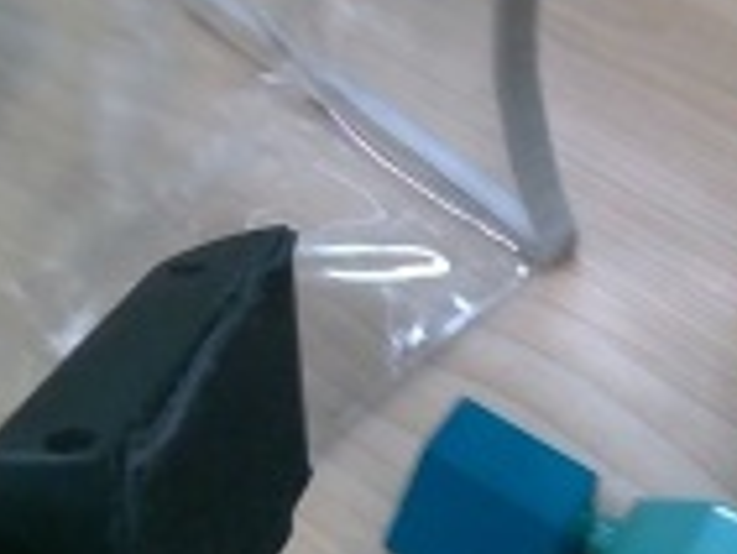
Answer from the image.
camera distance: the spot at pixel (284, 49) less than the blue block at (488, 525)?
nope

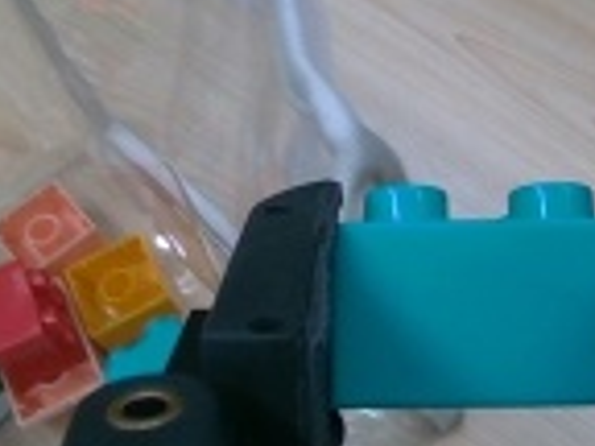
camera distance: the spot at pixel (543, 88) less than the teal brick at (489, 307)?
nope

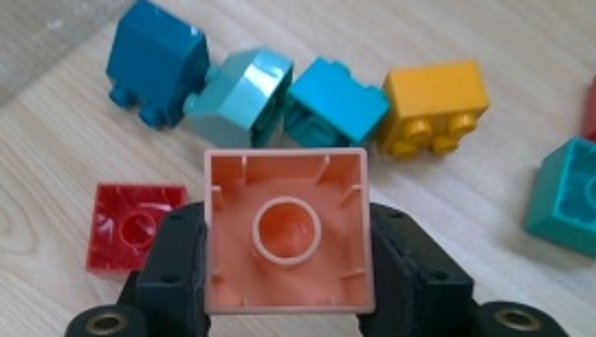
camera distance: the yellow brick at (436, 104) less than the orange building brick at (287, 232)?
nope

